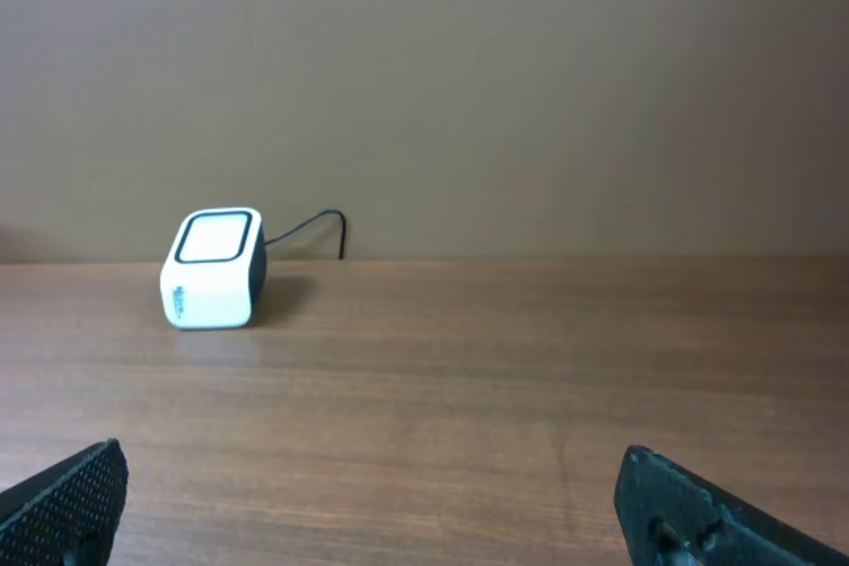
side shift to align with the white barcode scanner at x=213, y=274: Left by 15.4 centimeters
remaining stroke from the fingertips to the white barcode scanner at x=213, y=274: 37.3 centimeters
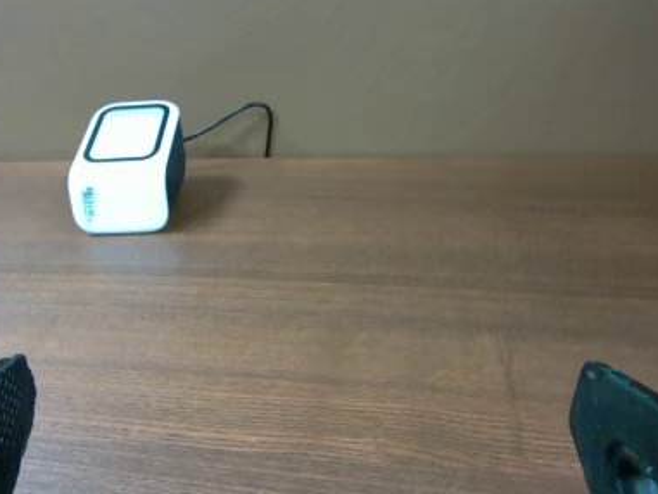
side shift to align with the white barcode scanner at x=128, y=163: Left by 15.5 centimeters
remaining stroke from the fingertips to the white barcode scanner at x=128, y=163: 38.2 centimeters
